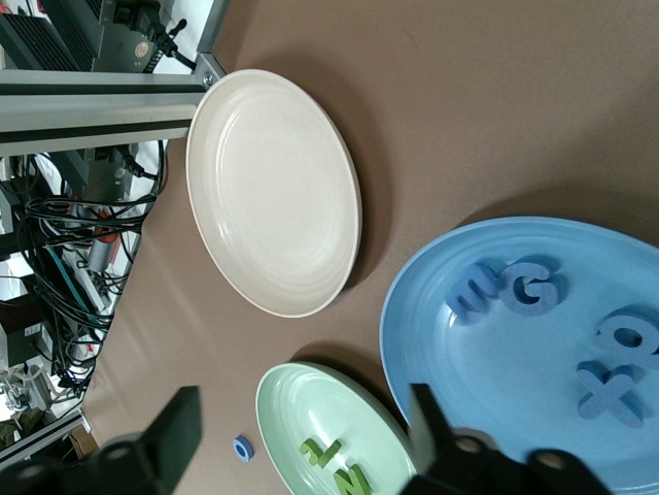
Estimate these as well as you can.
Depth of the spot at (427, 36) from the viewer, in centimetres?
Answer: Around 22.4 centimeters
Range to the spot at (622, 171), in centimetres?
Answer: Around 18.7 centimeters
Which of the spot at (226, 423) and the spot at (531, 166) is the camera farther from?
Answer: The spot at (226, 423)
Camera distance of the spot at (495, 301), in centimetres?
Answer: Around 24.0 centimeters
